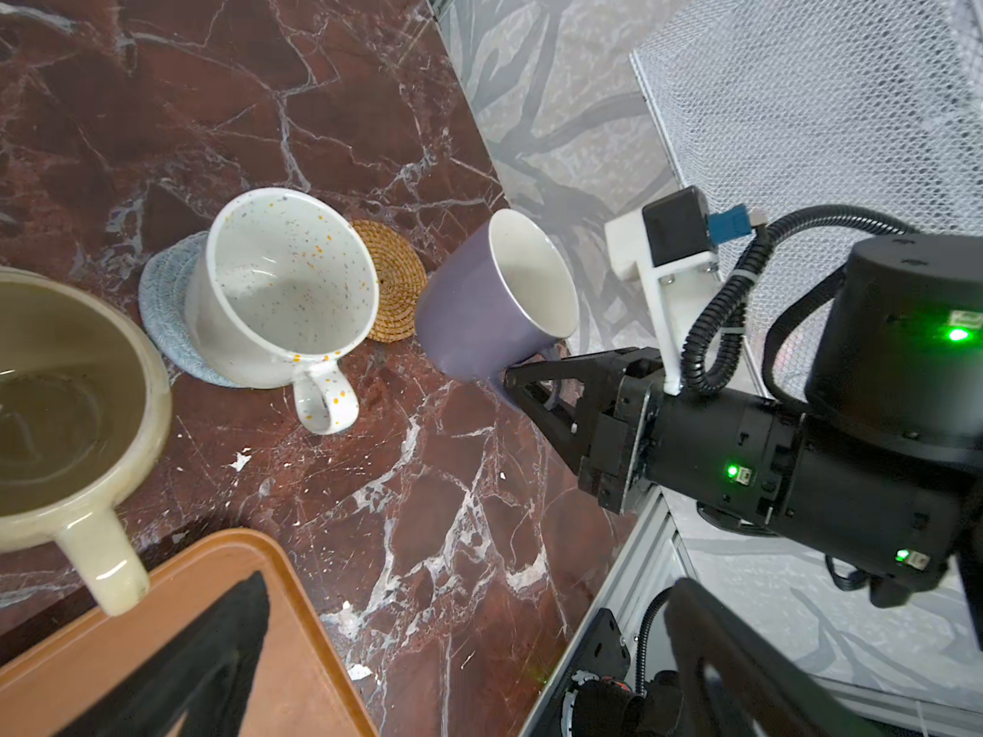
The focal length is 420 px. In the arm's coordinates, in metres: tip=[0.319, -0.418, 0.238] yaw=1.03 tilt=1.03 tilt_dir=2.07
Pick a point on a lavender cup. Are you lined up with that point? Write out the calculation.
Lavender cup: at (498, 300)
Spot straight below the gripper: (225, 565)
Offset right in the image: about 0.085 m
Offset up in the image: about 0.133 m
Image right, in the arm's axes = (cos(yaw), sin(yaw)) = (cos(1.03), sin(1.03)) = (0.515, 0.857)
Image up, in the arm's axes = (-sin(yaw), cos(yaw)) = (-0.857, 0.515)
Move = offset right * image right + offset up * image up = 0.085 * (0.515, 0.857) + 0.133 * (-0.857, 0.515) = (-0.070, 0.141) m
Goal = tip + move = (0.319, -0.418) + (-0.070, 0.141) = (0.249, -0.277) m
Distance to move = sqrt((-0.070)^2 + 0.141^2) = 0.157 m
Lined up (within 0.02 m)? 0.157 >= 0.02, so no
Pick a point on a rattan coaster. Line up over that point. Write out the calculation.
Rattan coaster: at (396, 262)
Spot straight below the gripper: (225, 565)
Offset right in the image: about 0.100 m
Offset up in the image: about 0.238 m
Image right, in the arm's axes = (cos(yaw), sin(yaw)) = (cos(1.03), sin(1.03)) = (0.515, 0.857)
Image up, in the arm's axes = (-sin(yaw), cos(yaw)) = (-0.857, 0.515)
Move = offset right * image right + offset up * image up = 0.100 * (0.515, 0.857) + 0.238 * (-0.857, 0.515) = (-0.152, 0.208) m
Goal = tip + move = (0.319, -0.418) + (-0.152, 0.208) = (0.167, -0.210) m
Distance to move = sqrt((-0.152)^2 + 0.208^2) = 0.258 m
Lined up to begin with (within 0.02 m)? 0.258 >= 0.02, so no
